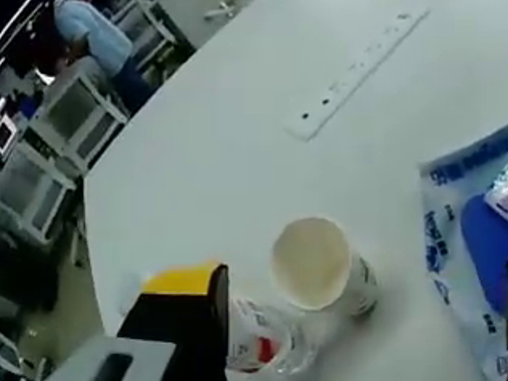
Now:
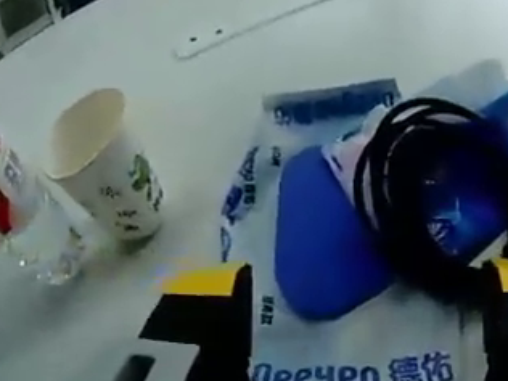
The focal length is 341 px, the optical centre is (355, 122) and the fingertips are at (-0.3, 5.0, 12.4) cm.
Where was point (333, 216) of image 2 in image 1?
out of view
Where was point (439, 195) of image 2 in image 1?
out of view
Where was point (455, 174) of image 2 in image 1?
out of view
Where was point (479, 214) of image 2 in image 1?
out of view
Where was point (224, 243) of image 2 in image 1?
[442, 291]
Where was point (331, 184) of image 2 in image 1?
[502, 223]
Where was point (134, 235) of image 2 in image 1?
[363, 310]
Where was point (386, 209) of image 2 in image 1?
out of view
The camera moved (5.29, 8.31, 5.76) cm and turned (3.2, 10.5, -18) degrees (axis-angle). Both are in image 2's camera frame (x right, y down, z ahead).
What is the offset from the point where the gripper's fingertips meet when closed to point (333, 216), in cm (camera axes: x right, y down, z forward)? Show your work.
In image 1: out of view, so can't triangulate
Estimated depth ≈ 18.5 cm
Right of the camera = (x - centre x) · depth / focal length = (333 - 355) · 18.5 / 341 = -1.2 cm
Down from the camera = (y - centre y) · depth / focal length = (216 - 122) · 18.5 / 341 = 5.1 cm
Offset = (right, down, depth) - fingertips = (-1.2, 5.1, 18.5) - (-0.3, 5.0, 12.4) = (-0.9, 0.1, 6.1) cm
Between the fingers? no
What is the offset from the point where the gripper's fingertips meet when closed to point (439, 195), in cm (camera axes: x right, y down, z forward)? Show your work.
In image 1: out of view, so can't triangulate
Estimated depth ≈ 18.1 cm
Right of the camera ≈ 4.6 cm
Down from the camera ≈ 4.0 cm
Offset = (right, down, depth) - fingertips = (4.6, 4.0, 18.1) - (-0.3, 5.0, 12.4) = (4.9, -1.0, 5.7) cm
Between the fingers? no
